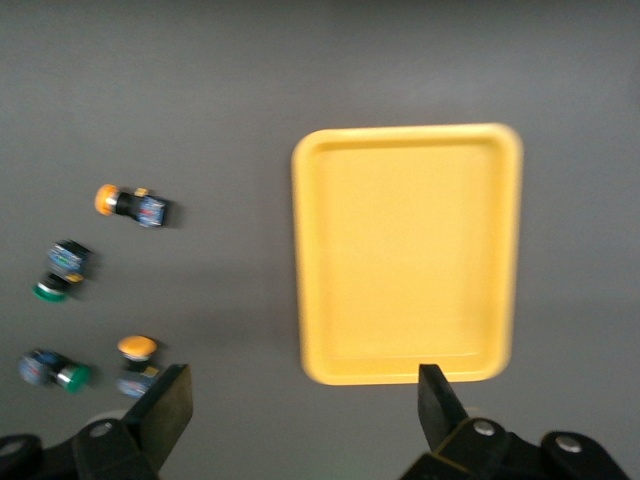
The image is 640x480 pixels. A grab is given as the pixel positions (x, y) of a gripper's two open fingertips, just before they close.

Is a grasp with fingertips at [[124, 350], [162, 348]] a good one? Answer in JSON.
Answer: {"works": true}

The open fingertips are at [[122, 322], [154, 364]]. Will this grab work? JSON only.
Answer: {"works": false, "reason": "slips"}

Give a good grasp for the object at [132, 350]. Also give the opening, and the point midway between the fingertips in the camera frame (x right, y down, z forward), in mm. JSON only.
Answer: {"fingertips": [[122, 362], [158, 363]], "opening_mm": 53, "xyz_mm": [-260, 174, 550]}

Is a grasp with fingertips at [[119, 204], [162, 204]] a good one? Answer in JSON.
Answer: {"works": false, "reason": "too_narrow"}

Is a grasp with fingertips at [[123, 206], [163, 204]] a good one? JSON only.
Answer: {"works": false, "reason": "too_narrow"}

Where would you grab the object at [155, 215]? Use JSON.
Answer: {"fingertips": [[134, 223], [141, 183]]}

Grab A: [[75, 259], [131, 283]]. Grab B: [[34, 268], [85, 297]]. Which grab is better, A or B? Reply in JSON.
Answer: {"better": "B", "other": "finger_hits_object"}

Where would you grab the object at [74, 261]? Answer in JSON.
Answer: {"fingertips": [[41, 262], [95, 282]]}

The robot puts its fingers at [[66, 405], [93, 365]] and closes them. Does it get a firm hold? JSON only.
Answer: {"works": false, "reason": "slips"}

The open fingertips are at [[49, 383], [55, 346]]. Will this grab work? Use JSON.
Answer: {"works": true}

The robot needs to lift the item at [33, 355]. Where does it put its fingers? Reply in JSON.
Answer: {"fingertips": [[41, 387], [72, 349]]}

